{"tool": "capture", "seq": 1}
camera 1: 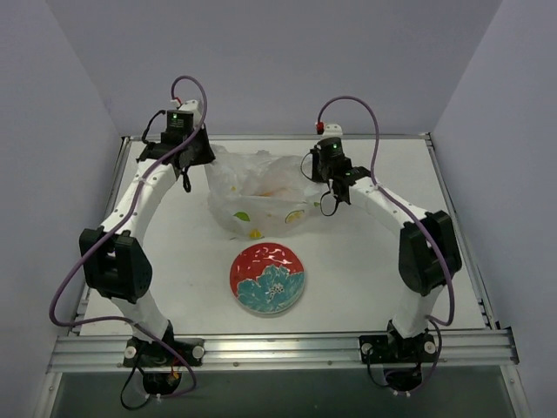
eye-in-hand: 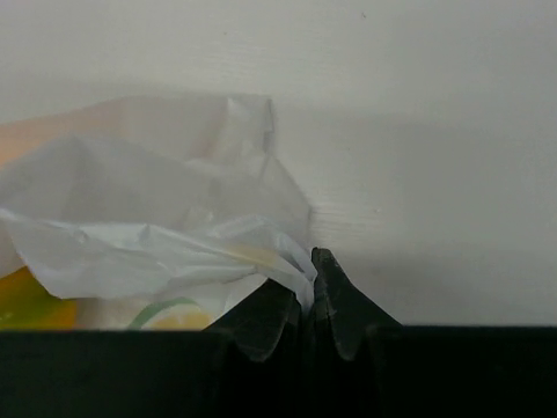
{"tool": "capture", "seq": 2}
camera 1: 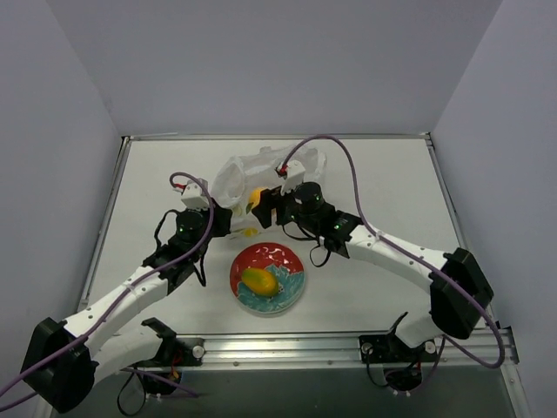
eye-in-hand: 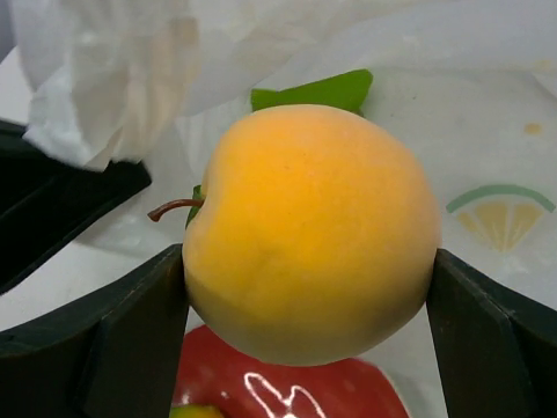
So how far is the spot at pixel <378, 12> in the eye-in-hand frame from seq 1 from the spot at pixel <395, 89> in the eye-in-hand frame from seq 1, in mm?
56 millimetres.
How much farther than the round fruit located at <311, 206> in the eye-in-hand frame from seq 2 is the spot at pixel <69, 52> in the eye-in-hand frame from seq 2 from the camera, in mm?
27 millimetres.
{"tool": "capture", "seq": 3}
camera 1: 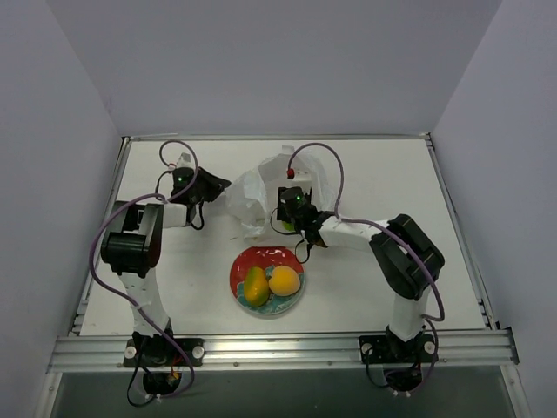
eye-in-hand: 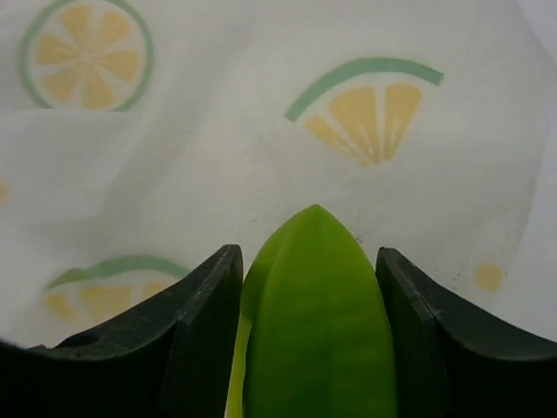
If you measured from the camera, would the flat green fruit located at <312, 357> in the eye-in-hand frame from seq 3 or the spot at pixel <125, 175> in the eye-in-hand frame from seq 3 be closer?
The flat green fruit located at <312, 357> in the eye-in-hand frame from seq 3.
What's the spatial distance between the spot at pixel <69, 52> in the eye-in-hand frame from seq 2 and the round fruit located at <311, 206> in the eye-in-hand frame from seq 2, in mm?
93 millimetres.
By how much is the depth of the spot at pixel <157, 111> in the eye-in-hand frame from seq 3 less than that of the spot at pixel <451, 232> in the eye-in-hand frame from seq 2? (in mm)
88 millimetres.
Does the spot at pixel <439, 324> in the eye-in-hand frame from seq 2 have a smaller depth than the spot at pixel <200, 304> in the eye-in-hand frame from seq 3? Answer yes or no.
No.
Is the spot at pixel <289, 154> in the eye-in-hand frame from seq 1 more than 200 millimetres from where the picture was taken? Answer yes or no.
Yes.
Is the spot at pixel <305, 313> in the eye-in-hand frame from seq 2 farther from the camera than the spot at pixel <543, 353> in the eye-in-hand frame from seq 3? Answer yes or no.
Yes.
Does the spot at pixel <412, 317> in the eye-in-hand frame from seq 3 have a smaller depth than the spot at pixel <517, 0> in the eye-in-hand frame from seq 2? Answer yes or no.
Yes.
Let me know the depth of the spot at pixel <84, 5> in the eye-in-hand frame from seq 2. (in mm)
145 millimetres.
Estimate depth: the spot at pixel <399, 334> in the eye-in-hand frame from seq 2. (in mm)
305 millimetres.
